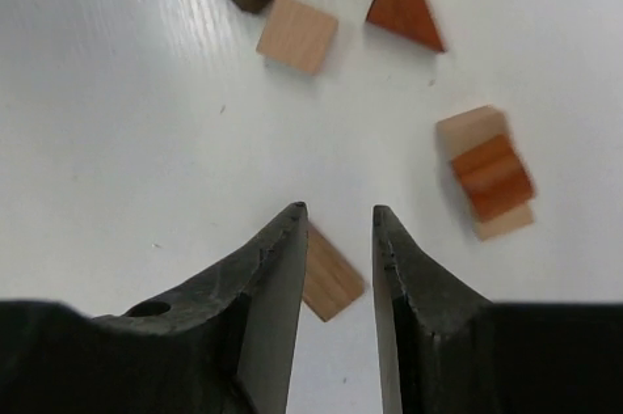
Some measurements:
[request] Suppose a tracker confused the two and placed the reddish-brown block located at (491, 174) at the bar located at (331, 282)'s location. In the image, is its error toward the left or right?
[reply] left
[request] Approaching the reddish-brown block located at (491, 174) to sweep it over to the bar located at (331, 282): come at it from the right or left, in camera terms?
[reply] right
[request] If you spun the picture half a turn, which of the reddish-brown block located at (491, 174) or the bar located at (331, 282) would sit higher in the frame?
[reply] the bar
